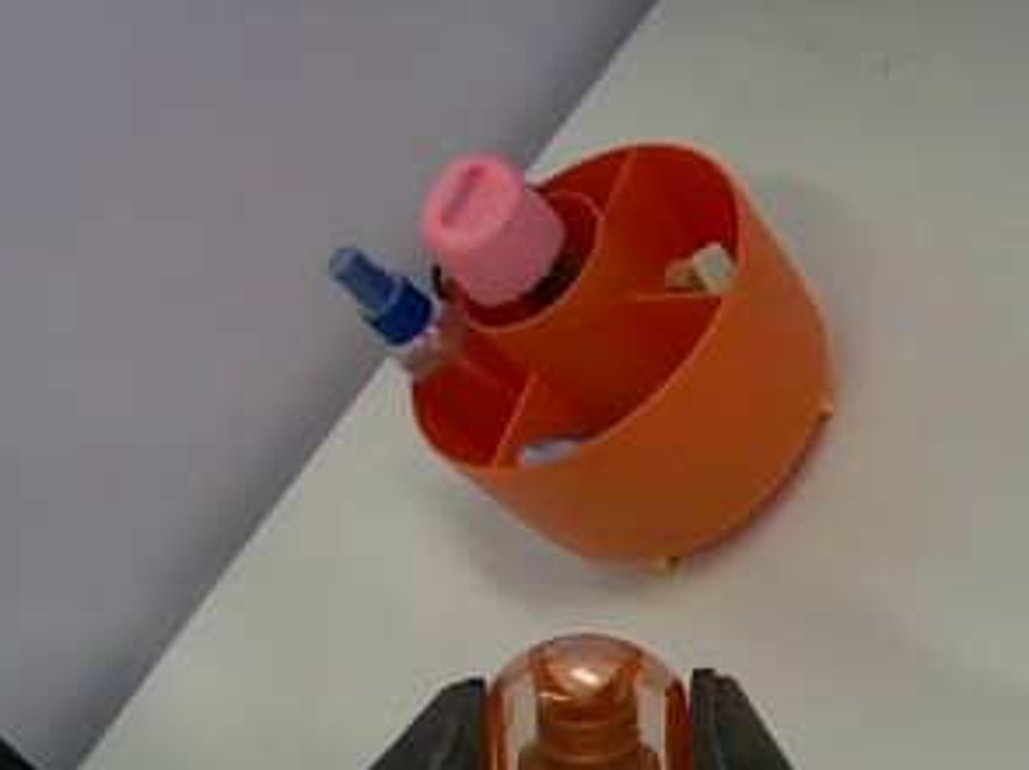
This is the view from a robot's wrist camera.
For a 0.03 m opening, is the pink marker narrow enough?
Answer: no
